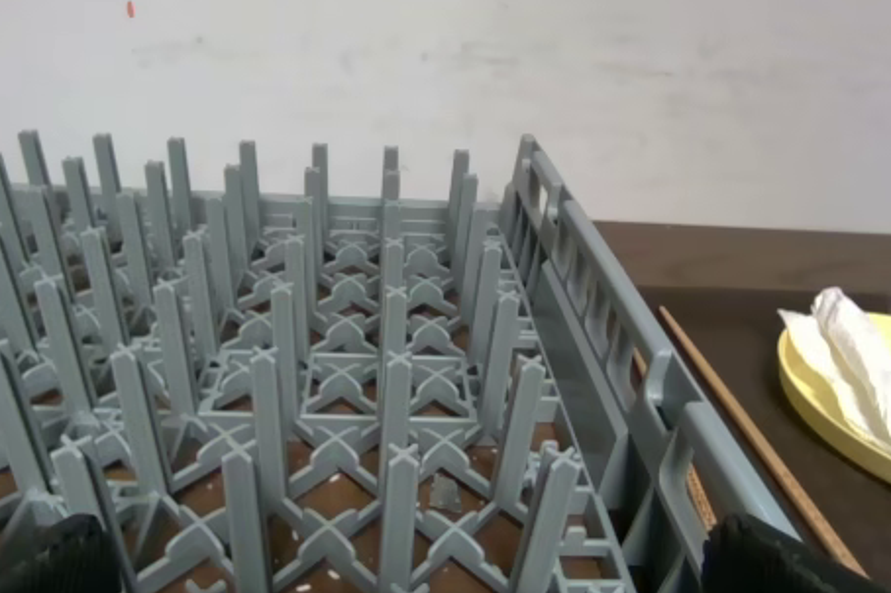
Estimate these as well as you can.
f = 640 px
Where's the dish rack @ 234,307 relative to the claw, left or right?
Left

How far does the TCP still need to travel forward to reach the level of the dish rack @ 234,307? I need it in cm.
Approximately 30.7 centimeters

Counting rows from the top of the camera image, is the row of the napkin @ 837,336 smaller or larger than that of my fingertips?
Smaller

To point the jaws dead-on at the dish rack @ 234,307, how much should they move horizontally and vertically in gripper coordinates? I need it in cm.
Left 11.0 centimeters / down 10.1 centimeters

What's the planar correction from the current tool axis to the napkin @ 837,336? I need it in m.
Right 0.274 meters / down 0.110 meters

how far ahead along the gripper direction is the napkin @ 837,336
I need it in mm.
Approximately 285 millimeters

